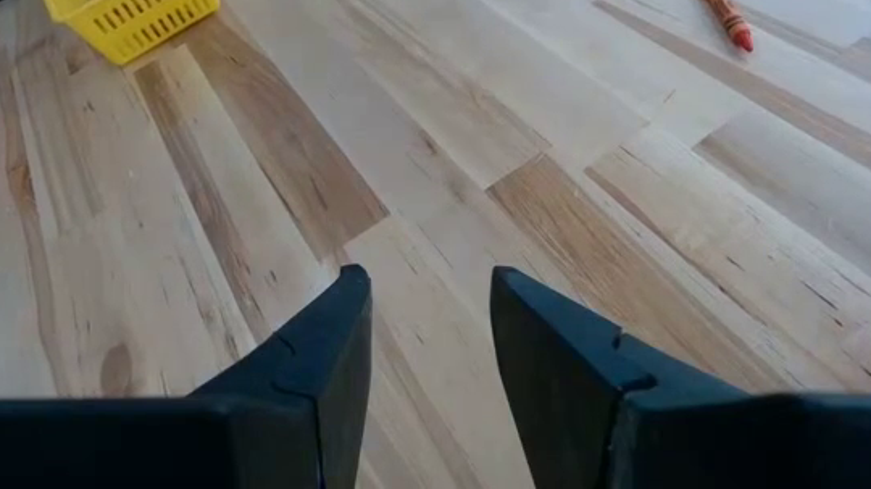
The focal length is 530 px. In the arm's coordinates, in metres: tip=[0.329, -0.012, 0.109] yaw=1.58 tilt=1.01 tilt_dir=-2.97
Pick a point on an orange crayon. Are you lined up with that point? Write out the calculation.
Orange crayon: at (739, 29)
Spot straight below the gripper: (493, 422)
Gap right in the image ≈ 0.152 m
Gap up in the image ≈ 0.186 m
Image right, in the arm's axes = (cos(yaw), sin(yaw)) = (cos(1.58), sin(1.58)) = (-0.009, 1.000)
Image up, in the arm's axes = (-sin(yaw), cos(yaw)) = (-1.000, -0.009)
Move = gap right × image right + gap up × image up = 0.152 × (-0.009, 1.000) + 0.186 × (-1.000, -0.009) = (-0.187, 0.150) m
Target = tip + move = (0.329, -0.012) + (-0.187, 0.150) = (0.142, 0.138) m
Length of the move = √((-0.187)² + 0.150²) = 0.240 m
Lined up (within 0.02 m)? 0.240 ≥ 0.02, so no
